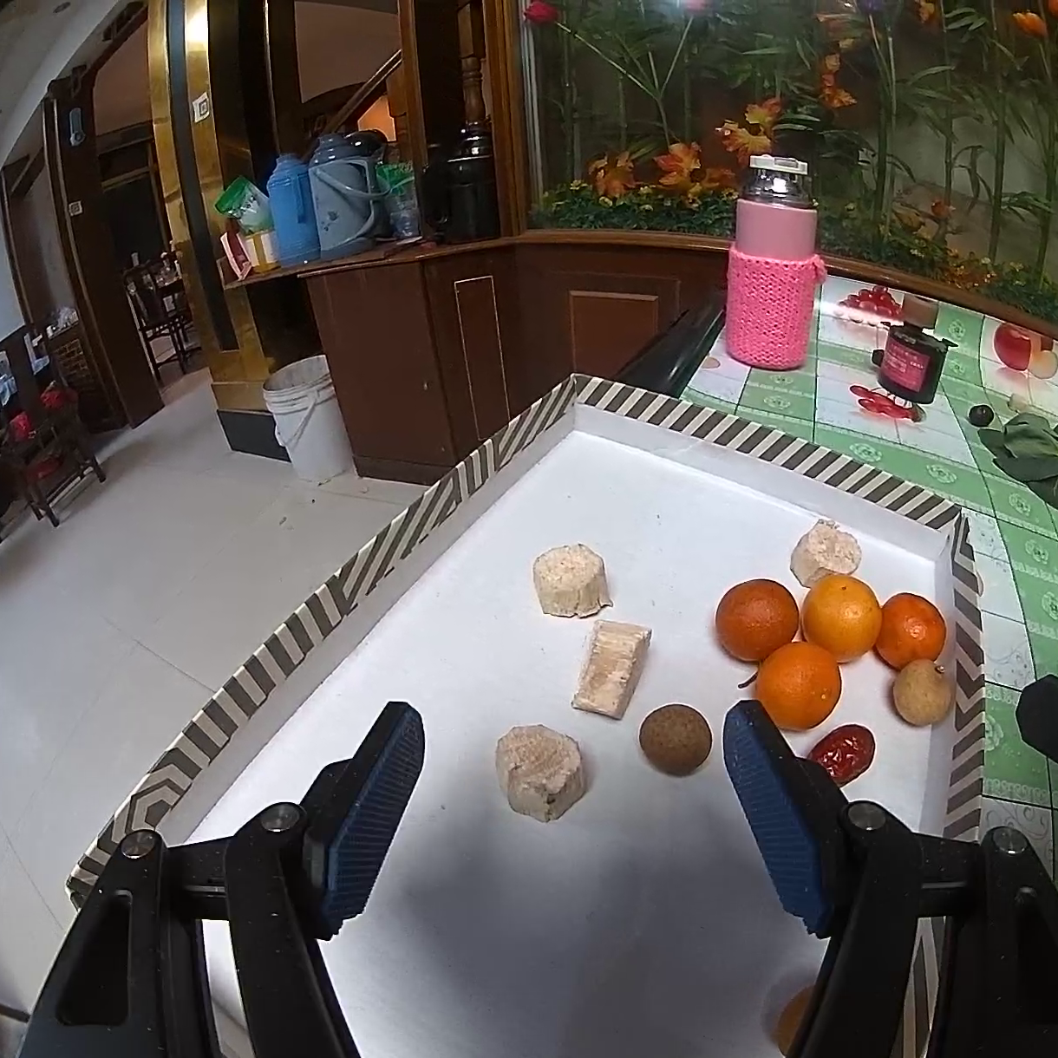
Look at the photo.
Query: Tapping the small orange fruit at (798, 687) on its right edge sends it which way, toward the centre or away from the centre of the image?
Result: Toward the centre.
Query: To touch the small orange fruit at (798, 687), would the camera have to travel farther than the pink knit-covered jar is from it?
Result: No.
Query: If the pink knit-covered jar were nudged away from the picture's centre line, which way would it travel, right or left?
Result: Right.
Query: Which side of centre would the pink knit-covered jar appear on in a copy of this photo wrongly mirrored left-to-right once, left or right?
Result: Left.
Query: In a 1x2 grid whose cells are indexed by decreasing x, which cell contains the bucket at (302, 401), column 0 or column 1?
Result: Column 1.
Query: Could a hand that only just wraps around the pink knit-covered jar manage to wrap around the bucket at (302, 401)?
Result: No.
